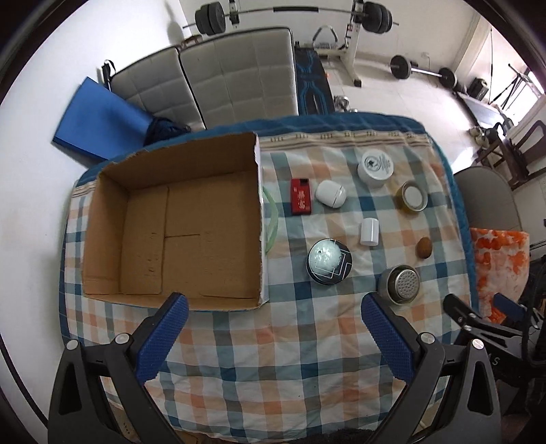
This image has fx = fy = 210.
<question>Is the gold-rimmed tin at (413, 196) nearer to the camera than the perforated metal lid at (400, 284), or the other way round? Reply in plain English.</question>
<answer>The perforated metal lid.</answer>
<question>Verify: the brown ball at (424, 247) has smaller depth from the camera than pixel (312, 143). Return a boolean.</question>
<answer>true</answer>
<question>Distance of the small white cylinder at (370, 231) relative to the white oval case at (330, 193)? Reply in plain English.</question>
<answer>Estimated: 3.9 in.</answer>
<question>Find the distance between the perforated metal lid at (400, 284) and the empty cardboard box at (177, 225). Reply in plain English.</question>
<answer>The distance is about 16.4 in.</answer>
